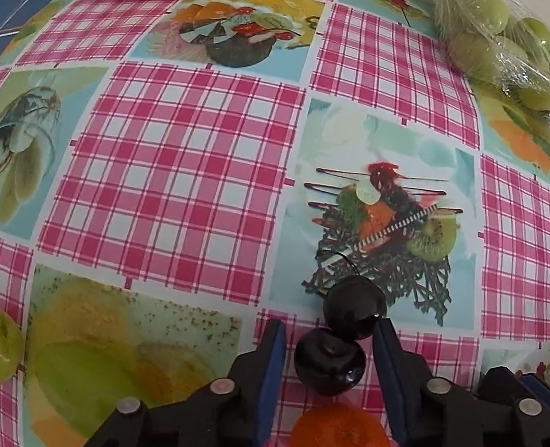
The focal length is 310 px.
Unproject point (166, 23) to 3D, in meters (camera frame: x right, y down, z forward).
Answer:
(-0.085, -0.146, 0.186)

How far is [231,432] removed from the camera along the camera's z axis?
6.5 cm

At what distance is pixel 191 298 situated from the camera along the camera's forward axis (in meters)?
0.133

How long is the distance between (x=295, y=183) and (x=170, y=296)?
0.264 ft

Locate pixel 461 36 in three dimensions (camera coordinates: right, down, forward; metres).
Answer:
(0.136, -0.151, 0.179)

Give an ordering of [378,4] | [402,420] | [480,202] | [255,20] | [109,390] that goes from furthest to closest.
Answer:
[378,4] > [255,20] > [480,202] > [109,390] > [402,420]

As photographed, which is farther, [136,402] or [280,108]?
[280,108]

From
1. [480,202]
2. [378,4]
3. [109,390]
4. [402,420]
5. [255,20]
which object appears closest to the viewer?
[402,420]

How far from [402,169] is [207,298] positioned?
12.4 cm

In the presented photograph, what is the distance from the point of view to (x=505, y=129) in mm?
191

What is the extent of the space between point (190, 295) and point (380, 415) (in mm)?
106

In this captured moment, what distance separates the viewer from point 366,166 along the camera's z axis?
16.3cm

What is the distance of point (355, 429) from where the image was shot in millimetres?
94

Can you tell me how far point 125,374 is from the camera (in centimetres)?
11.8

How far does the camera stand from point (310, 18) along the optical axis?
203 mm

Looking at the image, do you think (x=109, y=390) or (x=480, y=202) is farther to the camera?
(x=480, y=202)

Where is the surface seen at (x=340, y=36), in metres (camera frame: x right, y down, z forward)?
(0.042, -0.139, 0.198)

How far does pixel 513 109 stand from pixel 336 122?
0.603 feet

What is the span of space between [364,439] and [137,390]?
9.9cm

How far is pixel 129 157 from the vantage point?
15.1cm

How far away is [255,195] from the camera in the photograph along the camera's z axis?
0.151 meters

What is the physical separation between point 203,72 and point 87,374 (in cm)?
17.3
